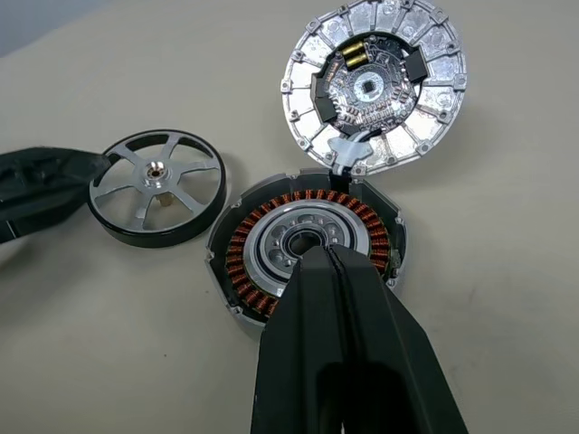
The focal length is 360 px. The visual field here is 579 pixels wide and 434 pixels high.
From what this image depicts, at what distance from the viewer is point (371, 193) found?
0.596 feet

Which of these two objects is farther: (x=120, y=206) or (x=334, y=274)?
(x=120, y=206)

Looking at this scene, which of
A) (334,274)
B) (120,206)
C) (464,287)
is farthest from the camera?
(120,206)

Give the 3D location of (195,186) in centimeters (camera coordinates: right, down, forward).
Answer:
(-5.9, -2.1, 23.8)

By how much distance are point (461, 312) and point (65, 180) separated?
0.22 metres

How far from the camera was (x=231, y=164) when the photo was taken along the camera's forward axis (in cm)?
25.1

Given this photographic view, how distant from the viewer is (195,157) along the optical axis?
0.26 metres

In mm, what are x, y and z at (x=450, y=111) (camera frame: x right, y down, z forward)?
(80, -51, 171)

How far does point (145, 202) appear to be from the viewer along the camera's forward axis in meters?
0.21

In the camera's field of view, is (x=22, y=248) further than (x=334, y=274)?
Yes

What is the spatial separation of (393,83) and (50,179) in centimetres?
19.6

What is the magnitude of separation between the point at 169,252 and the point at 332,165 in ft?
0.36

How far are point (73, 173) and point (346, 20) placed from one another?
0.573 feet

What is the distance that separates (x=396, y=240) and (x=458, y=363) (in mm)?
56

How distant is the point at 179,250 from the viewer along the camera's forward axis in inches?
8.36

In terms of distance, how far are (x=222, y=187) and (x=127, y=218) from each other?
6.2cm

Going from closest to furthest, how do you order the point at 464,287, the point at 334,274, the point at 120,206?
the point at 334,274 → the point at 464,287 → the point at 120,206

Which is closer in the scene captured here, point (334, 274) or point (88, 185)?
point (334, 274)

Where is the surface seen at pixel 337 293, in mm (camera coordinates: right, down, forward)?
(11, 15, 71)

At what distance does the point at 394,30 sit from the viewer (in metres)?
0.18

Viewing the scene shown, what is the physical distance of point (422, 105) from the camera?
0.18 meters

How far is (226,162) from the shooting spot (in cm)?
25.4

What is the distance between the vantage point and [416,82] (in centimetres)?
17.9
